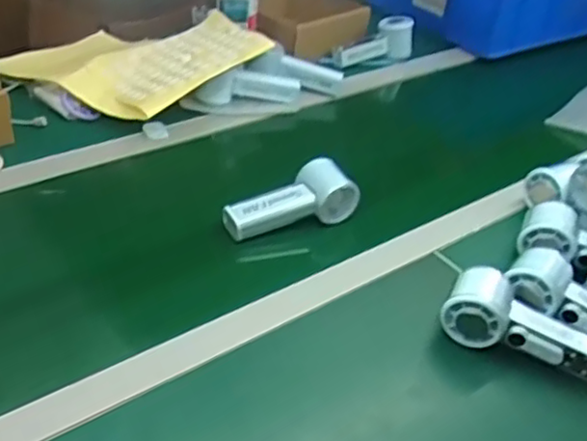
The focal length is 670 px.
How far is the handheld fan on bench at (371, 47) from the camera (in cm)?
116.3
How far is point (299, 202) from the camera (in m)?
0.732
